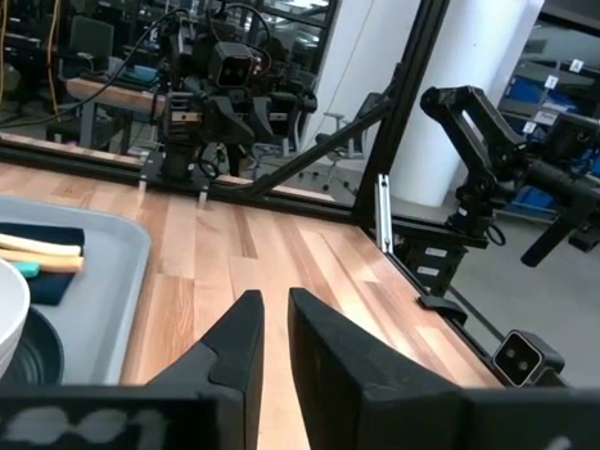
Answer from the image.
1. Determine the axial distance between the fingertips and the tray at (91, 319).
23 cm
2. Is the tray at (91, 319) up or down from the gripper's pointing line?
down
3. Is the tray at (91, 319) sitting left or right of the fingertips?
left
